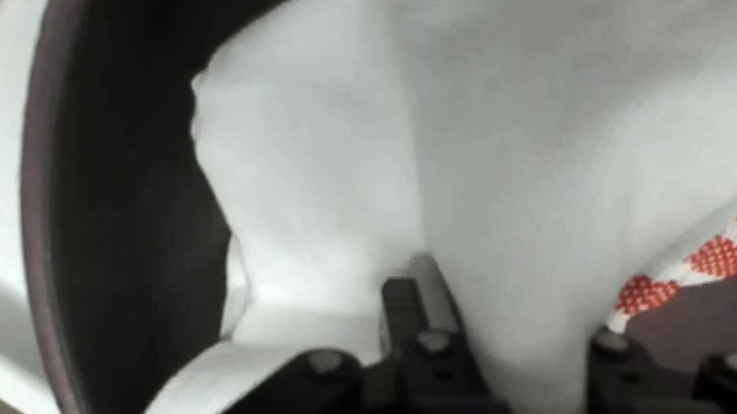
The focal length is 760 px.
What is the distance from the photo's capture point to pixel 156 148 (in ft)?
0.706

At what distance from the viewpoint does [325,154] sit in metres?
0.163

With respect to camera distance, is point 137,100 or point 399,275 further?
point 137,100

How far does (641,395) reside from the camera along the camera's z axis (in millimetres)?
114

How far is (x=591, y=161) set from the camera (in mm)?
137

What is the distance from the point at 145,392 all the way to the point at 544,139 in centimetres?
14.4

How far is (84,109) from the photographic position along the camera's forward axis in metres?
0.189

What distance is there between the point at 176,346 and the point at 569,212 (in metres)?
0.141

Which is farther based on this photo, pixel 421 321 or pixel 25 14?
pixel 25 14

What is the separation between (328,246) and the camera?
162 mm

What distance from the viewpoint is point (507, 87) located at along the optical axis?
0.492ft

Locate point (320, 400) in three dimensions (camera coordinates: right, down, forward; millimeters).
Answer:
(-7, 28, 109)

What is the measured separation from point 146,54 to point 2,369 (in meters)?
0.111

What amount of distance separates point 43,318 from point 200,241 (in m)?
0.054

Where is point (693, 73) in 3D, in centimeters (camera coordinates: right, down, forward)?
(5.8, -2.4, 13.9)

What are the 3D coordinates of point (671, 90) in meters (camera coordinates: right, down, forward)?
(0.054, -0.021, 0.138)

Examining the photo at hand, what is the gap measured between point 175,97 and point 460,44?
0.093 metres

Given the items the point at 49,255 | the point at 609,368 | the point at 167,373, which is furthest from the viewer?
the point at 167,373

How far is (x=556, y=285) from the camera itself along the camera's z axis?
5.17 inches

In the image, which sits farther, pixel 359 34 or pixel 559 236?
pixel 359 34

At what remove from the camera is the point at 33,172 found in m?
0.183

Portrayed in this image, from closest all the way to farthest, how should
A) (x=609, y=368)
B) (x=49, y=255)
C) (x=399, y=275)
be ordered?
(x=609, y=368)
(x=399, y=275)
(x=49, y=255)

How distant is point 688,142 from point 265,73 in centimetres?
8.6
